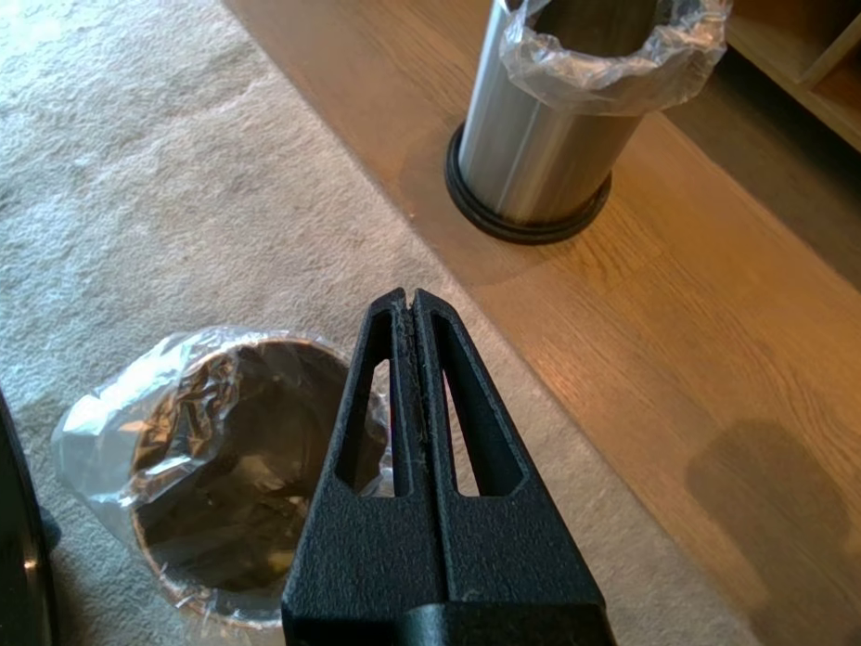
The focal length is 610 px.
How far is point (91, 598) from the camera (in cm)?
69.3
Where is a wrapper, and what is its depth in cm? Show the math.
Position in the image: (190, 446)
Opposite edges: (154, 572), (221, 327)
Apparent span = √((221 − 154)² + (572 − 327)²) = 254 px
Physical span ≈ 17.7 cm
Depth = focal length × physical span ÷ apparent span = 610 × 17.7 ÷ 254 = 42.5 cm
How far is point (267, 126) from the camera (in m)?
0.909
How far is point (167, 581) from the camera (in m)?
0.403
